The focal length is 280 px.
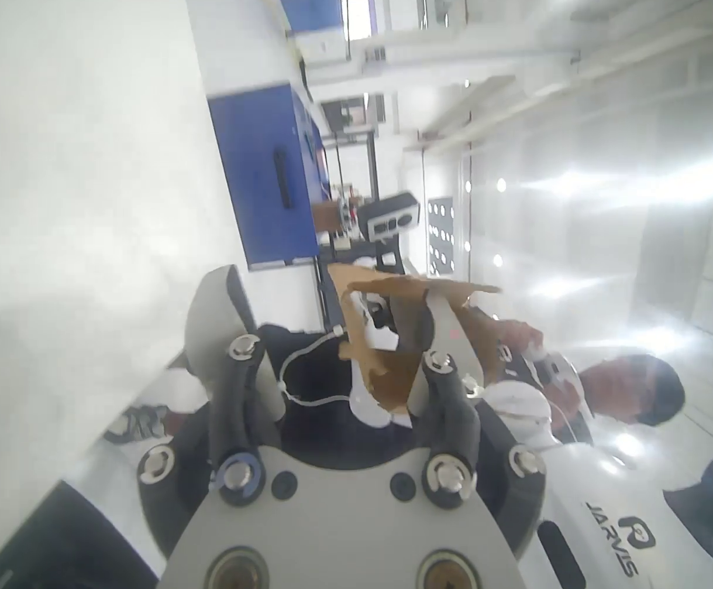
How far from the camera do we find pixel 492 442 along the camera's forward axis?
75mm

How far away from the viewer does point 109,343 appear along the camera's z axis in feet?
0.860

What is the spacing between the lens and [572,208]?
182.10 inches

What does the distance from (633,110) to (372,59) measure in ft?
13.491

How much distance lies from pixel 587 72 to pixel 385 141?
4.096 meters

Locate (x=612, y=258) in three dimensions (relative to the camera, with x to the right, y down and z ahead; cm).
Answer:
(384.2, -53.8, 413.2)

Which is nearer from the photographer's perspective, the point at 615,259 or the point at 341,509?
the point at 341,509

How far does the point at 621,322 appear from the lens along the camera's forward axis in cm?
410.6

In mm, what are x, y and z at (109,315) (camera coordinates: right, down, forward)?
(-252, 22, 265)

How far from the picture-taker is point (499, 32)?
4.321 m

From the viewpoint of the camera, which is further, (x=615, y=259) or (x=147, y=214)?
(x=615, y=259)

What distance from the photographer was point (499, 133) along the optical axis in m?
5.885

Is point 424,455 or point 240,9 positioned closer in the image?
point 424,455

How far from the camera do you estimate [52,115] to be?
216 mm

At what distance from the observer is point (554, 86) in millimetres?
4344

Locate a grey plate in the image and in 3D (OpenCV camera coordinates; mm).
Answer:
[334, 534], at (-4, 45, 51)

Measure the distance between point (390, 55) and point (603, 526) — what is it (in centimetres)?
630.5

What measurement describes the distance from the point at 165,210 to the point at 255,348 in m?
0.381
